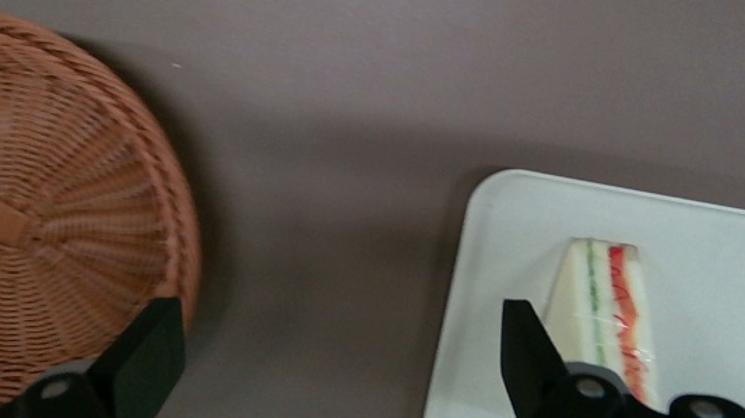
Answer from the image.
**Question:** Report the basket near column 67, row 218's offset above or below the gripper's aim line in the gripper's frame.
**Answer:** Down by 45 millimeters.

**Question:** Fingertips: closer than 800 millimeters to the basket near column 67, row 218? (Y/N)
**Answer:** Y.

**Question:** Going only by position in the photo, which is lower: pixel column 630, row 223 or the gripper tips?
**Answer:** The gripper tips.

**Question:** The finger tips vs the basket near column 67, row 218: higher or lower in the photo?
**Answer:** Lower.

